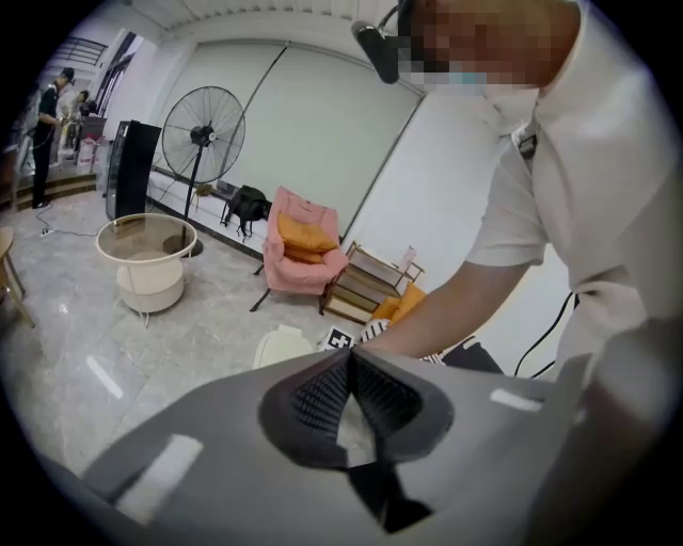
Could you check if the point at pixel (281, 348) is closer to the camera than 90 centimetres? True or false?
true
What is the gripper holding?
The gripper doesn't appear to be holding anything.
whats closer to the camera the spot at (313, 238) or the spot at (287, 273)
the spot at (287, 273)
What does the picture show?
A fisheye view from a gripper shows a room with a pink armchair, a large standing fan, a round table and a person in a white shirt leaning in close, with others in the background.
For the log: distance between the spot at (299, 180) and the spot at (410, 129)? I need it in cm. Say it as you would aloud.
one hundred twenty-eight centimetres
For the log: distance between the point at pixel (281, 348) and the spot at (288, 265)? I need it in cm. Say it as you would aloud.
sixty-one centimetres
